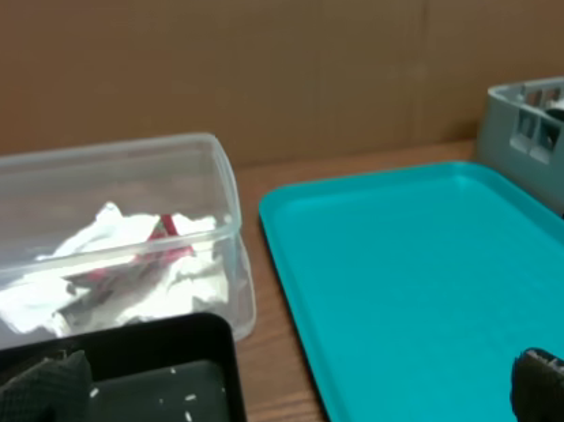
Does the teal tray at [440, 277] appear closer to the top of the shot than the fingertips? yes
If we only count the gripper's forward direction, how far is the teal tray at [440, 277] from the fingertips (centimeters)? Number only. 27.1
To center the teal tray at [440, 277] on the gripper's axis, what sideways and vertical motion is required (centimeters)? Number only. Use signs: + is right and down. [12.7, 16.5]
